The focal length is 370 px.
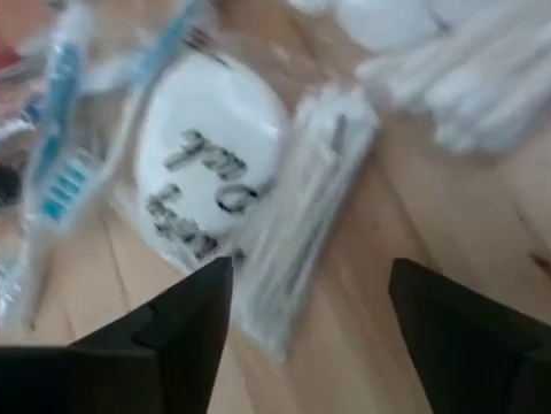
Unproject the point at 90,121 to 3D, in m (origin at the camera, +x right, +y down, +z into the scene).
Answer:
(-0.086, -0.040, 0.173)

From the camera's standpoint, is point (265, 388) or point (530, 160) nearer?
point (530, 160)

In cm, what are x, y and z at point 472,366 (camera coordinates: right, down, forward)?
(3.7, 3.0, 6.8)

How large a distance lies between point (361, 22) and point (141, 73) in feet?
0.293

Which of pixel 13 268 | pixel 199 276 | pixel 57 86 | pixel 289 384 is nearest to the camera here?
pixel 199 276

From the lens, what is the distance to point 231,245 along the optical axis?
12.5 cm

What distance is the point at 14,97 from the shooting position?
21.4cm

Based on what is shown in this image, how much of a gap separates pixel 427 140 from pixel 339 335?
0.062 m

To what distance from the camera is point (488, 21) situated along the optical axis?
8.2 cm

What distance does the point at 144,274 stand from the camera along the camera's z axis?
0.153 metres

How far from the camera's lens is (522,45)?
79mm

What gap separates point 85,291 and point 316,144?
130 mm

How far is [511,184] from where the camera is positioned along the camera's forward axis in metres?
0.092

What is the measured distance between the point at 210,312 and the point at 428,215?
6.3cm

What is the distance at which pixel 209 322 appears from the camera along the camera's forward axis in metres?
0.081

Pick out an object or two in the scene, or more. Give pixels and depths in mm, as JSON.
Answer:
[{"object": "blue-bristled toothbrush", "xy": [56, 137], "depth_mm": 174}, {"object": "round white packet", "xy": [211, 161], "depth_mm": 121}]

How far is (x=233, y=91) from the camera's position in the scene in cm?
11.9
